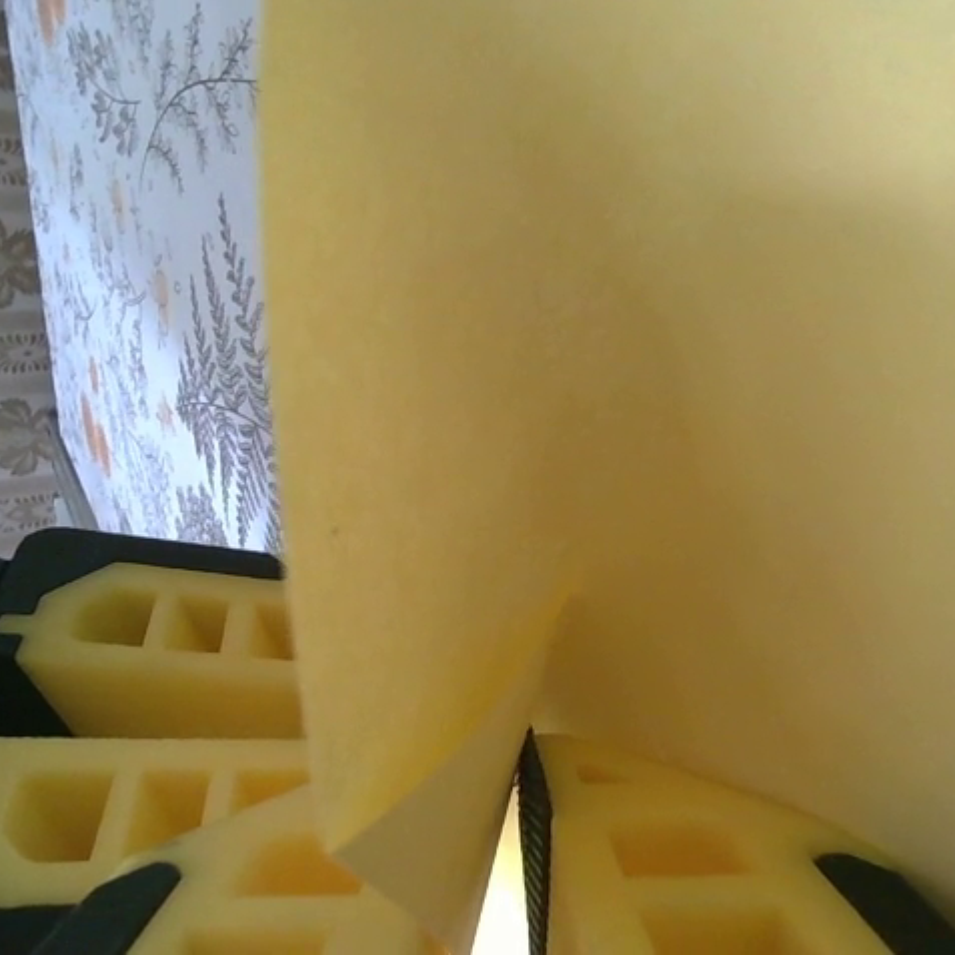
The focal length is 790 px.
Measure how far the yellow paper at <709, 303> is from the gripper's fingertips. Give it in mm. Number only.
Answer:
59
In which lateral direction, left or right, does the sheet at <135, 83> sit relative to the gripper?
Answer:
left
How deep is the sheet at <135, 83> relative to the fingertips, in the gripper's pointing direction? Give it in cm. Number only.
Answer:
18.6
